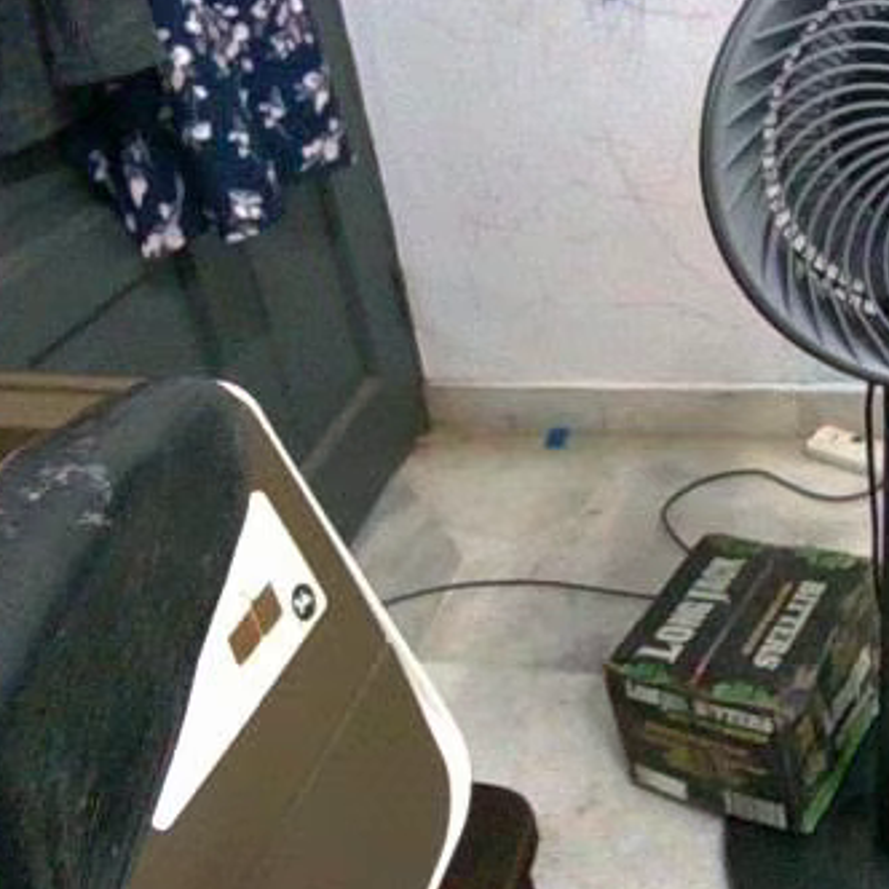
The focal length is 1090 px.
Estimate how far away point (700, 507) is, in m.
1.32
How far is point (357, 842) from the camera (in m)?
0.37
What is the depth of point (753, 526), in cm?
127.8
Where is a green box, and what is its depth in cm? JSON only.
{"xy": [745, 678], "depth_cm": 91.2}
